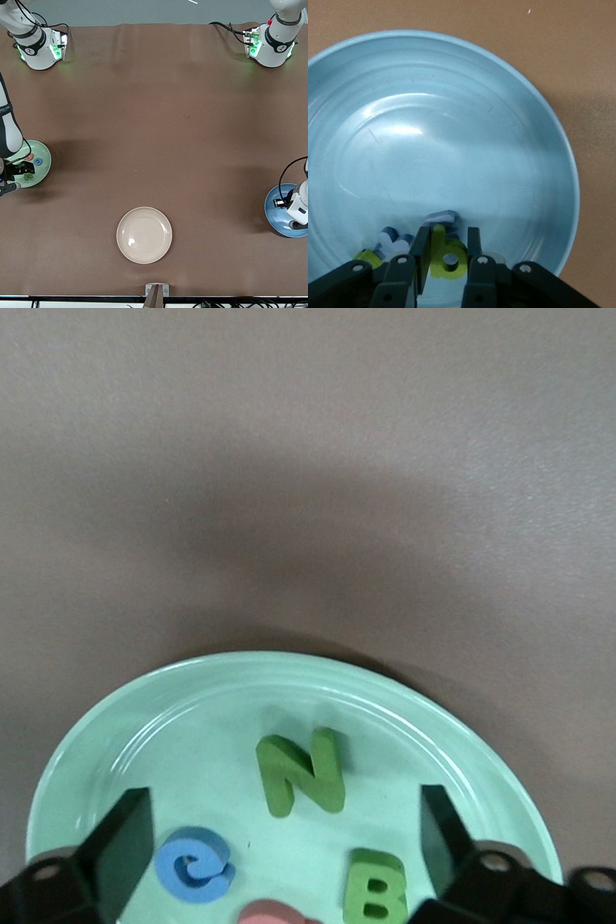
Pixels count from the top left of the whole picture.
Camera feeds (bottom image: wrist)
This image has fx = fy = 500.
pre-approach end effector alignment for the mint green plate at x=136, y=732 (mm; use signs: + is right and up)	[-58, 14]
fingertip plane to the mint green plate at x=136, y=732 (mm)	26
